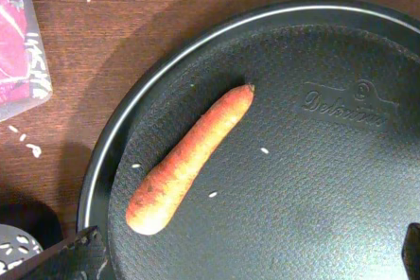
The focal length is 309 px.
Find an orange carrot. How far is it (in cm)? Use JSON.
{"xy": [190, 155], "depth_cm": 21.8}
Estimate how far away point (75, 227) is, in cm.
23.4
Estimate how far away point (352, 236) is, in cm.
27.7
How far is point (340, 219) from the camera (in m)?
0.271
